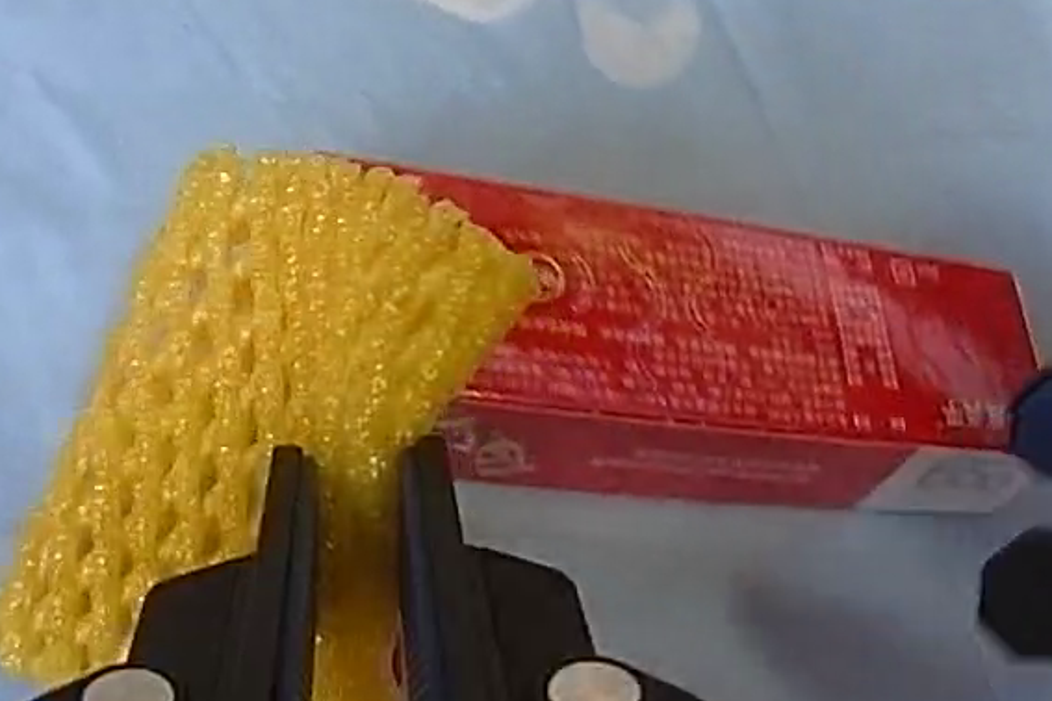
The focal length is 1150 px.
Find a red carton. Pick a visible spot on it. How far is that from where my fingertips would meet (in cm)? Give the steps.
Where the fingertips would meet: at (358, 494), depth ≈ 13.1 cm
Red carton: at (683, 353), depth ≈ 16.6 cm
Forward = object depth − fingertip depth = 16.6 − 13.1 = 3.5 cm
Right of the fingertips ≈ 4.9 cm
Down from the fingertips ≈ -1.1 cm
Distance = √(forward² + right² + down²) = √(3.5² + 4.9² + (-1.1)²) = 6.1 cm
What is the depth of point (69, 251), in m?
0.186
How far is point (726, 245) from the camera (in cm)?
18.1
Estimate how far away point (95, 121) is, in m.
0.203
